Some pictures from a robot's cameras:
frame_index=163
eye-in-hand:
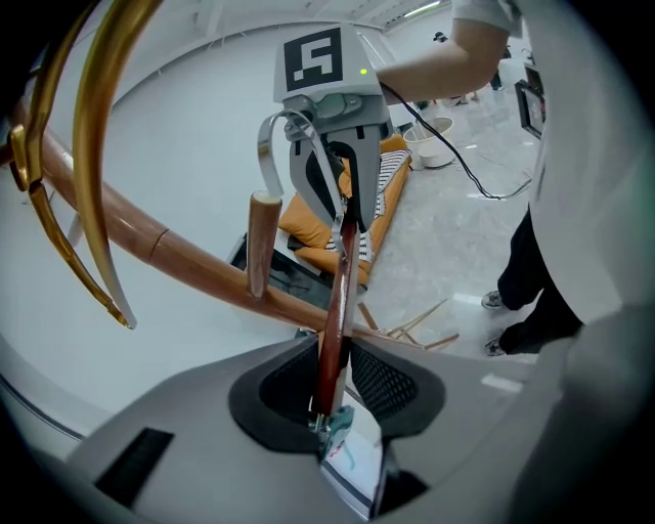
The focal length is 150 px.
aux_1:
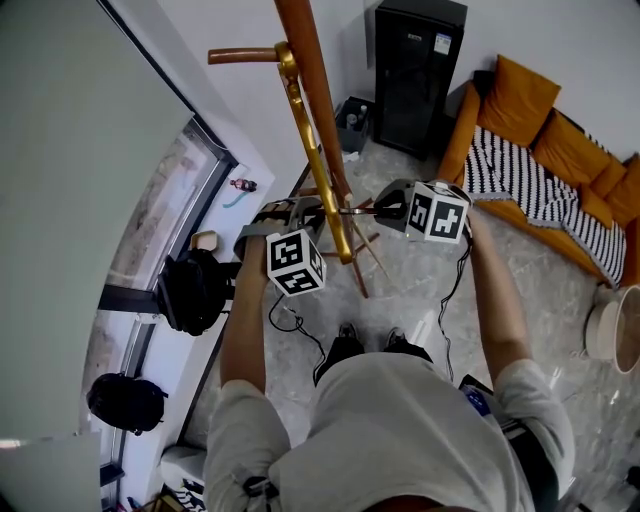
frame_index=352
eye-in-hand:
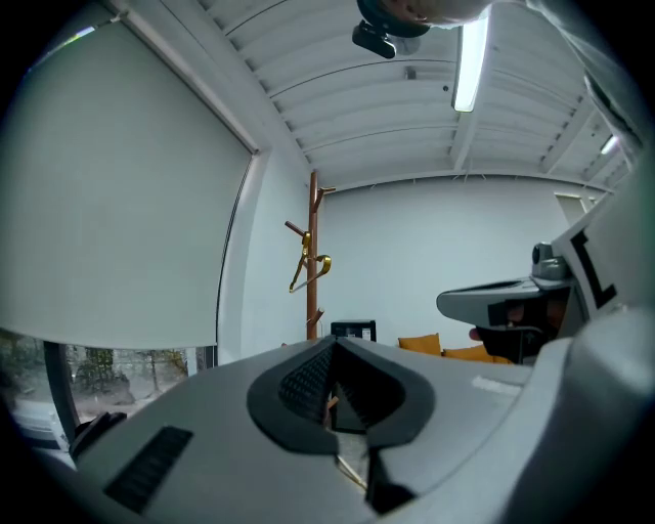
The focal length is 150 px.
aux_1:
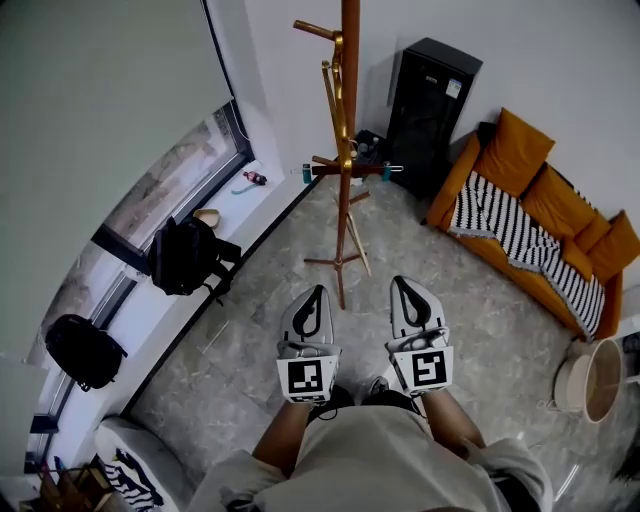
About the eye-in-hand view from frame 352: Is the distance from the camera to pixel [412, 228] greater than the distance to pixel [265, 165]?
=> Yes
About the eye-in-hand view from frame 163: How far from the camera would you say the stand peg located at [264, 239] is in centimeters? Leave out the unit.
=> 8.4
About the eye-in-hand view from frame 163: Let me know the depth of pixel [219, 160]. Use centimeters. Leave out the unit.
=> 96.6
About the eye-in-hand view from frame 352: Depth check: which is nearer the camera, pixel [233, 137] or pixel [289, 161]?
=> pixel [233, 137]
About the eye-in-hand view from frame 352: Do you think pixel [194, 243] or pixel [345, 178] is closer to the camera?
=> pixel [194, 243]
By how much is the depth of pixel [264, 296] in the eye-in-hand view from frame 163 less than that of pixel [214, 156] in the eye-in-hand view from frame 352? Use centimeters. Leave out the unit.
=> 74.3
